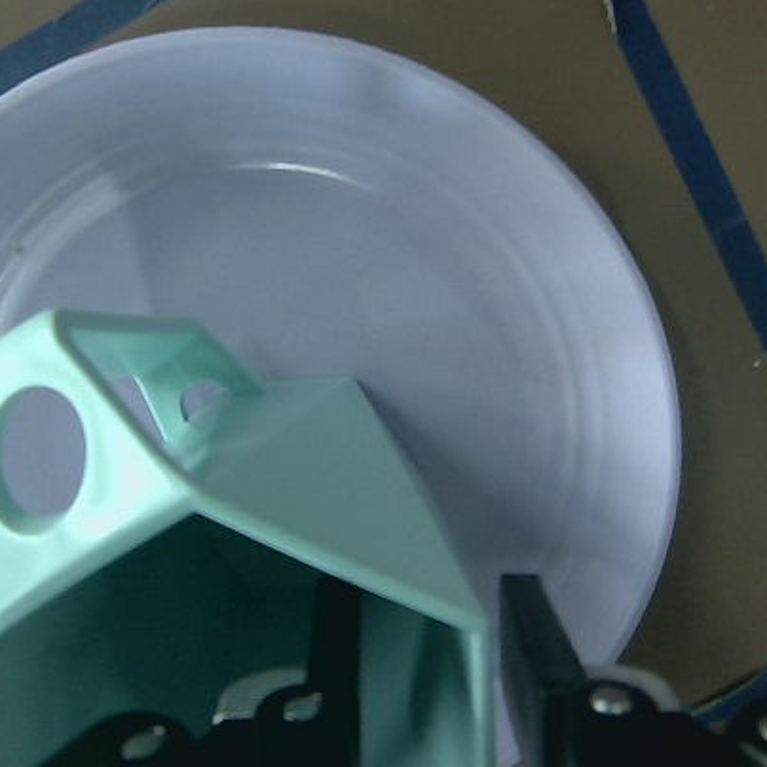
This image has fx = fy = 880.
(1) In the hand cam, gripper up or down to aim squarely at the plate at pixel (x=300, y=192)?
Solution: up
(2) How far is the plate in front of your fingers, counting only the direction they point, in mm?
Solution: 63 millimeters
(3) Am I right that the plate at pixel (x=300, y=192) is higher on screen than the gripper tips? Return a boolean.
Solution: true
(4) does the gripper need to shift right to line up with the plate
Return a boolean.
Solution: false
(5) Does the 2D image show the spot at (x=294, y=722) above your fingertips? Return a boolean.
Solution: false
